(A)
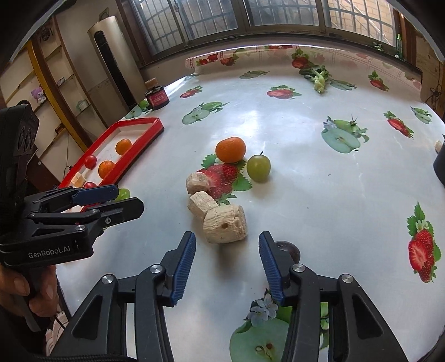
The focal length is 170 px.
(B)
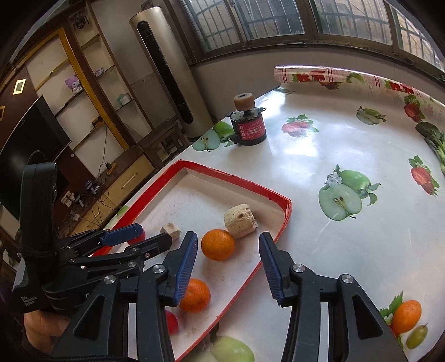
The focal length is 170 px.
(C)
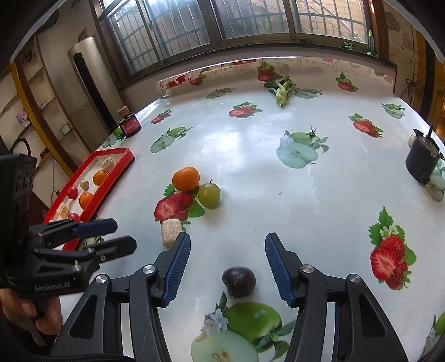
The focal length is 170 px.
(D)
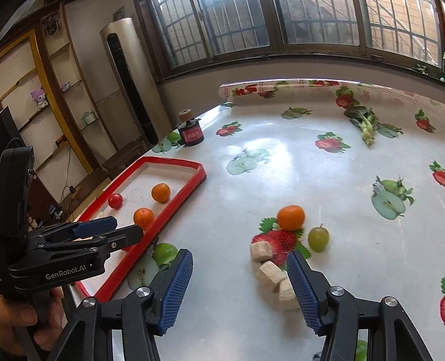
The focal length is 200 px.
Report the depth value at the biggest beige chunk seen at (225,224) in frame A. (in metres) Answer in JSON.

{"value_m": 0.126}

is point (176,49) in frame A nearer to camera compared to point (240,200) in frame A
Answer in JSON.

{"value": false}

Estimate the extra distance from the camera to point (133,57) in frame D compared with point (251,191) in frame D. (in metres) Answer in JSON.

{"value_m": 1.206}

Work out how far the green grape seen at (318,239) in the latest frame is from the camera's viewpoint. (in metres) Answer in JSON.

{"value_m": 0.190}

